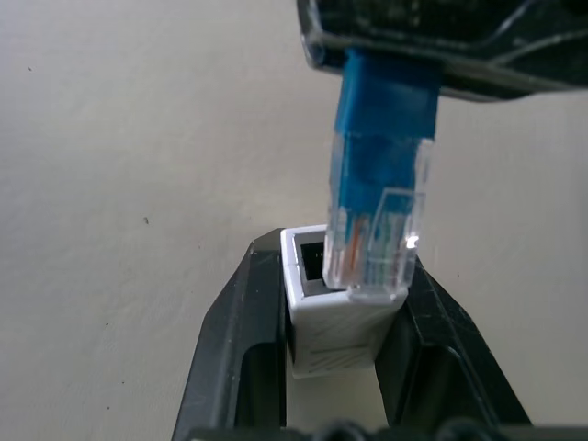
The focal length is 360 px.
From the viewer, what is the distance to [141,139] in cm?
10.7

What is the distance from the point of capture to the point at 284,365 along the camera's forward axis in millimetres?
63

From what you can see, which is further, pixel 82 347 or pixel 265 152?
pixel 265 152

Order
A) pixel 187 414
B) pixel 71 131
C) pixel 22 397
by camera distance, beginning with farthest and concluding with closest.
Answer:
pixel 71 131 → pixel 22 397 → pixel 187 414

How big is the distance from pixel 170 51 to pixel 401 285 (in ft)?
0.358

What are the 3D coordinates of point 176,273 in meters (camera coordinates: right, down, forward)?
(-0.031, 0.014, 0.096)

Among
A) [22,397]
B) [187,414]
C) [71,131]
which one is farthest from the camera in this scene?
[71,131]

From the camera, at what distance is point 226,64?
124 mm

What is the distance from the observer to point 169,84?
0.381 feet

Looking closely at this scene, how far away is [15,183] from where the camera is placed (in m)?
0.096

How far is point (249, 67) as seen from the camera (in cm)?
12.5

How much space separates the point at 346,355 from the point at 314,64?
0.057 metres

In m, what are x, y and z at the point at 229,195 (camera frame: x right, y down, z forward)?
(-0.019, -0.008, 0.106)

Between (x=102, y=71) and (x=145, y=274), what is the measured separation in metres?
0.067

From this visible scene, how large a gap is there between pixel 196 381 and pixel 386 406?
3.8 centimetres

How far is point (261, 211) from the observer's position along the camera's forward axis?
10.6 cm

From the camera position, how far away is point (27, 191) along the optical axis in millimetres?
96

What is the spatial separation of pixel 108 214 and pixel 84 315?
2.7 centimetres

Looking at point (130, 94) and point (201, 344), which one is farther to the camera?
point (130, 94)

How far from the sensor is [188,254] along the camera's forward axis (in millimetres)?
98

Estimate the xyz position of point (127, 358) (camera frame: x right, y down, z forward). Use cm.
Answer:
(-4.1, 3.4, 8.8)

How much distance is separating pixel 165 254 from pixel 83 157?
0.037 m
